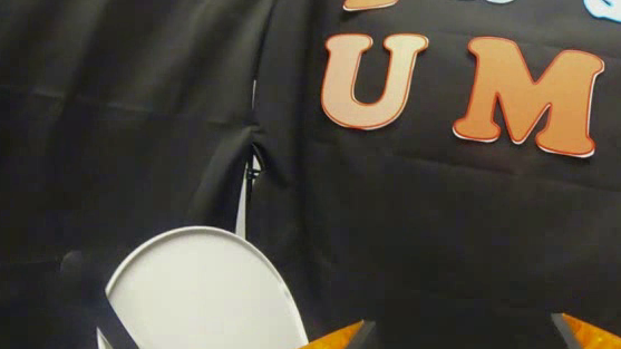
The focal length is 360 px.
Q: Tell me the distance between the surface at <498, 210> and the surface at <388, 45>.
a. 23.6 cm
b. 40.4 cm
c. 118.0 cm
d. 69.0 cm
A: d
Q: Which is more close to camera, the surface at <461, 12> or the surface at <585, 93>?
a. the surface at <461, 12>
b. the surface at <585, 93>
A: b
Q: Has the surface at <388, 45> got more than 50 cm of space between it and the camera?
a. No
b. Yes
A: b
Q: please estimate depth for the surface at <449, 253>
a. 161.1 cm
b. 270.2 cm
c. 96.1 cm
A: c
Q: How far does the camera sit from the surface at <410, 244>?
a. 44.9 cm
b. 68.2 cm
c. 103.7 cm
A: c
